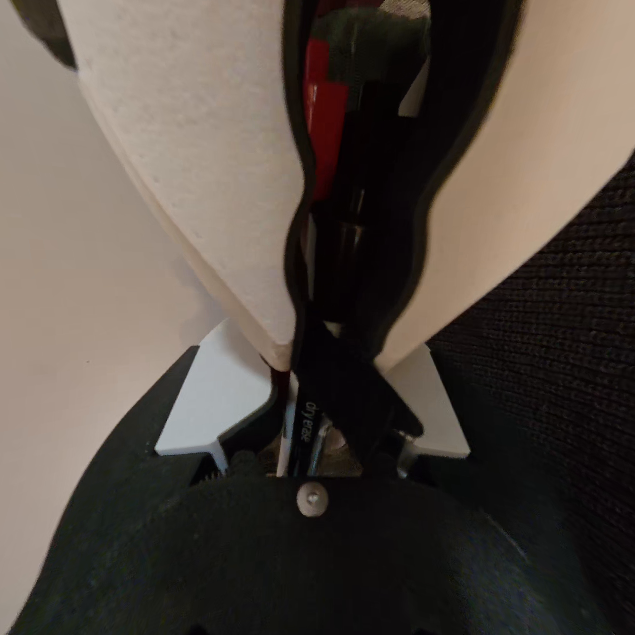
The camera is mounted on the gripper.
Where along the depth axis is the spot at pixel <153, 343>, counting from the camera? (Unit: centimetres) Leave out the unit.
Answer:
16.7
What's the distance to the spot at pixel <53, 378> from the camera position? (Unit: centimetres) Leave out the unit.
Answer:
15.4
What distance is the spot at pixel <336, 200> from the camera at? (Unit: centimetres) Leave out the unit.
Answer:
6.2
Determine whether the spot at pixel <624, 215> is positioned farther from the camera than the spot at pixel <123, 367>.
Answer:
nope
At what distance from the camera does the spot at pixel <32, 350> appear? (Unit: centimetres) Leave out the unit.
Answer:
14.7
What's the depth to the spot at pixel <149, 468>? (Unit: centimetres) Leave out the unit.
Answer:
5.8
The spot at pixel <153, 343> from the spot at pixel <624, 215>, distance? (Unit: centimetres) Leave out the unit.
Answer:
22.6
